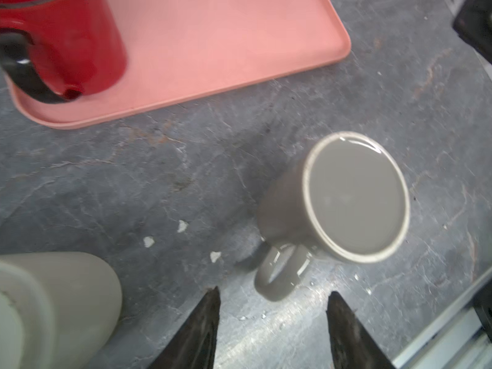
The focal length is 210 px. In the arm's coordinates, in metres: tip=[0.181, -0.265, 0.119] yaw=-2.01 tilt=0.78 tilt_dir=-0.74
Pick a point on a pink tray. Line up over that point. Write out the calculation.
Pink tray: pixel (204, 48)
Where the gripper would land: (237, 271)
Gap right in the image ≈ -0.052 m
Gap up in the image ≈ 0.234 m
Image right, in the arm's axes = (cos(yaw), sin(yaw)) = (cos(-2.01), sin(-2.01)) = (-0.425, -0.905)
Image up, in the arm's axes = (-sin(yaw), cos(yaw)) = (0.905, -0.425)
Move = gap right × image right + gap up × image up = -0.052 × (-0.425, -0.905) + 0.234 × (0.905, -0.425) = (0.234, -0.052) m
New position = tip + move = (0.181, -0.265) + (0.234, -0.052) = (0.415, -0.317) m
Distance to move = √(0.234² + (-0.052)²) = 0.240 m
Already lined up (within 0.02 m)? 0.240 ≥ 0.02, so no
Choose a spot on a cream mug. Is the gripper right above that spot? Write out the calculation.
Cream mug: pixel (335, 208)
Where the gripper would land: (237, 271)
Gap right in the image ≈ 0.039 m
Gap up in the image ≈ 0.042 m
Image right, in the arm's axes = (cos(yaw), sin(yaw)) = (cos(-2.01), sin(-2.01)) = (-0.425, -0.905)
Image up, in the arm's axes = (-sin(yaw), cos(yaw)) = (0.905, -0.425)
Move = gap right × image right + gap up × image up = 0.039 × (-0.425, -0.905) + 0.042 × (0.905, -0.425) = (0.021, -0.053) m
New position = tip + move = (0.181, -0.265) + (0.021, -0.053) = (0.202, -0.318) m
Distance to move = √(0.021² + (-0.053)²) = 0.057 m
Lined up (within 0.02 m)? 0.057 ≥ 0.02, so no
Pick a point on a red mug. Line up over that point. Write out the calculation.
Red mug: pixel (56, 41)
Where the gripper would land: (237, 271)
Gap right in the image ≈ -0.140 m
Gap up in the image ≈ 0.150 m
Image right, in the arm's axes = (cos(yaw), sin(yaw)) = (cos(-2.01), sin(-2.01)) = (-0.425, -0.905)
Image up, in the arm's axes = (-sin(yaw), cos(yaw)) = (0.905, -0.425)
Move = gap right × image right + gap up × image up = -0.140 × (-0.425, -0.905) + 0.150 × (0.905, -0.425) = (0.195, 0.063) m
New position = tip + move = (0.181, -0.265) + (0.195, 0.063) = (0.376, -0.202) m
Distance to move = √(0.195² + 0.063²) = 0.205 m
Already lined up (within 0.02 m)? 0.205 ≥ 0.02, so no
